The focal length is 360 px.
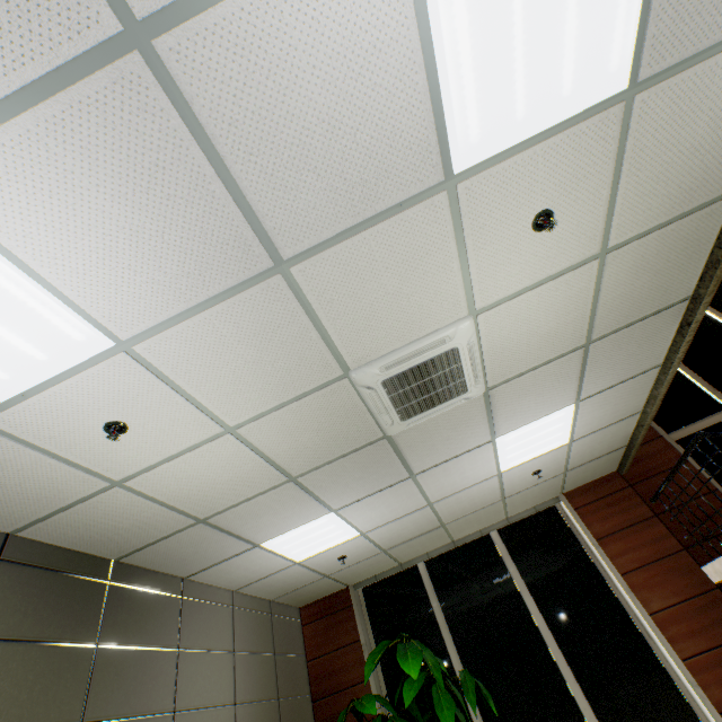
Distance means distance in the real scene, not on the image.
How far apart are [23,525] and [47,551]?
41 cm

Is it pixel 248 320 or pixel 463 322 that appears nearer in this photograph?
pixel 248 320

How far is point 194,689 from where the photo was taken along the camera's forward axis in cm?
379

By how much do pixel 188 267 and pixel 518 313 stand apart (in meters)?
2.26

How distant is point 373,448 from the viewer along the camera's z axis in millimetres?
3488

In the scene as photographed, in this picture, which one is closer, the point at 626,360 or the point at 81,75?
the point at 81,75

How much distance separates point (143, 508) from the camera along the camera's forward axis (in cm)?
312

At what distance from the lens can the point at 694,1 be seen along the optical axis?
164cm

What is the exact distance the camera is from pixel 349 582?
625 cm

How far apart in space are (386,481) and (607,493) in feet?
14.1

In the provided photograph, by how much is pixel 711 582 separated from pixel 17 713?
7.53 m

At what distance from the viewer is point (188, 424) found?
259 centimetres

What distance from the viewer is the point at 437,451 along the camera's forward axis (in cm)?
389

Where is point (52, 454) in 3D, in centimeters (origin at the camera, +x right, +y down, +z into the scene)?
(-208, 63, 244)

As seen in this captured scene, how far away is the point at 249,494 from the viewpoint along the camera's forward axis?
11.3 feet

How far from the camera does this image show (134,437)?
252 centimetres

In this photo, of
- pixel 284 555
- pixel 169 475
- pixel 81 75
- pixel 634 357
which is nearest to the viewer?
pixel 81 75

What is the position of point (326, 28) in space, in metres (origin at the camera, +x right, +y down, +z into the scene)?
(-0.13, -1.25, 1.36)

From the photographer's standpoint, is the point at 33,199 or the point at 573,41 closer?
the point at 33,199

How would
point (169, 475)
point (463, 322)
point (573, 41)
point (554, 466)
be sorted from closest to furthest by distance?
point (573, 41), point (463, 322), point (169, 475), point (554, 466)

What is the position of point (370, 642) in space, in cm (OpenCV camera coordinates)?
(16, 462, 592)

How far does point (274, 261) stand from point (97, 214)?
0.78m

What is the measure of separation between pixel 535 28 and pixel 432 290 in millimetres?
1291
